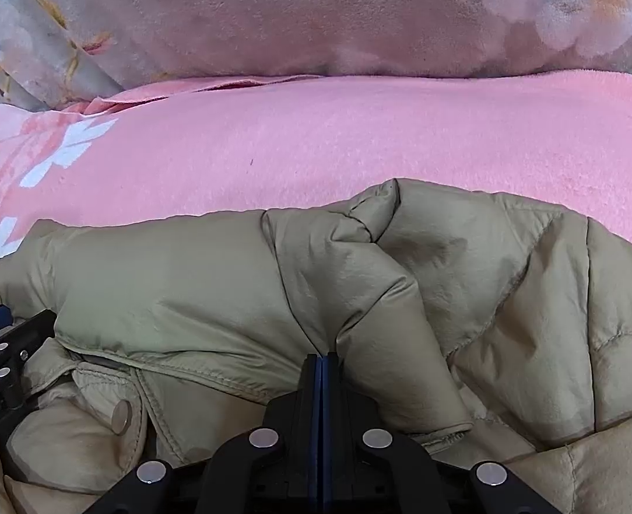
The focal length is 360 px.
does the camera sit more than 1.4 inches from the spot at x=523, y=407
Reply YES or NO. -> YES
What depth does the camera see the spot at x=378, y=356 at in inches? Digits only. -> 3.7
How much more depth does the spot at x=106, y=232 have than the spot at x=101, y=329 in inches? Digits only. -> 1.0
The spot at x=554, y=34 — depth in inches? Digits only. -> 7.5
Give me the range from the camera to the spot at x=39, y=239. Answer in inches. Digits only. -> 6.7
